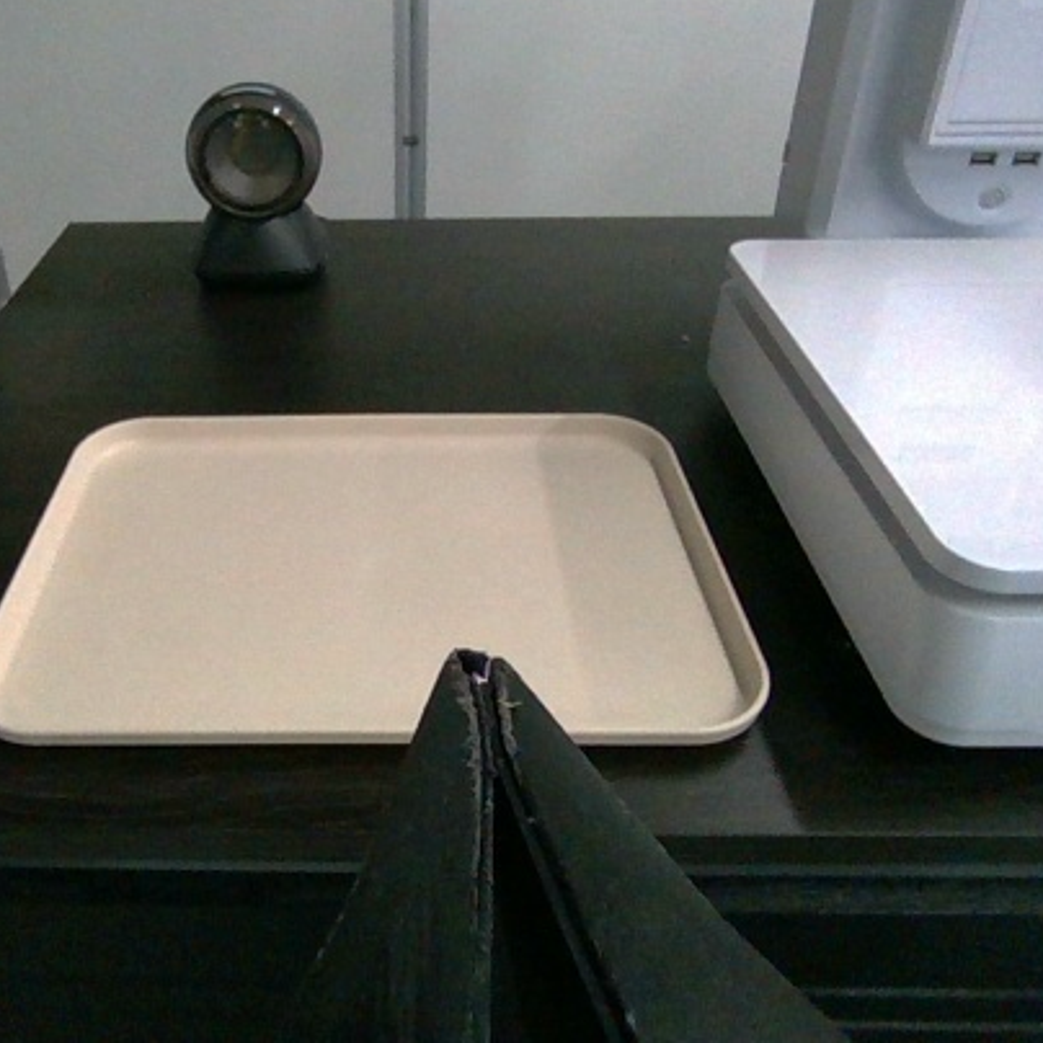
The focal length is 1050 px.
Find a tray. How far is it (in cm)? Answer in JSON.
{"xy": [233, 579], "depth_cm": 46.1}
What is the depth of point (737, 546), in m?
0.468
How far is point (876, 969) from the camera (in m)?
0.364
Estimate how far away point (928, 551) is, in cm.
33.6
